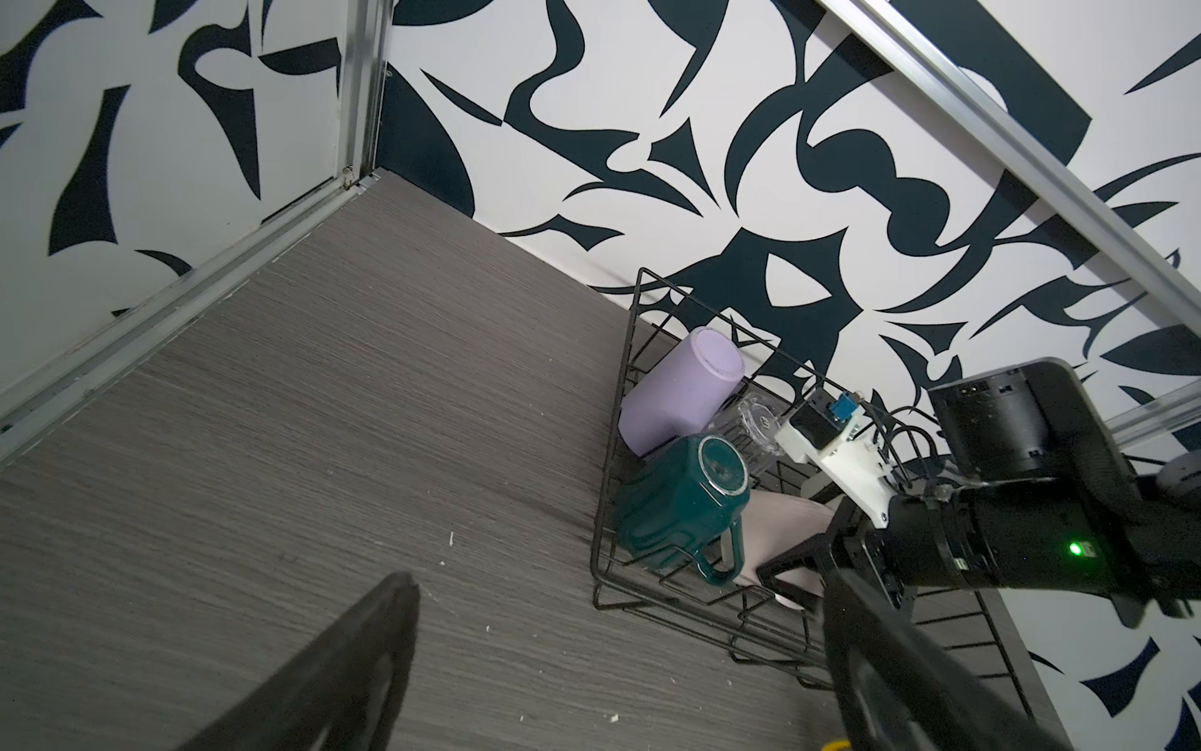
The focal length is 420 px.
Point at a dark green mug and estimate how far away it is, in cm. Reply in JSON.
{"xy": [685, 496], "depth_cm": 31.3}
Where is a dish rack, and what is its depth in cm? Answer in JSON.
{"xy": [735, 616], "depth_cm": 41.5}
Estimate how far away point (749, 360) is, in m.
0.710
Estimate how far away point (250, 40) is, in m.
0.352
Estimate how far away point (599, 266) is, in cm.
63.3
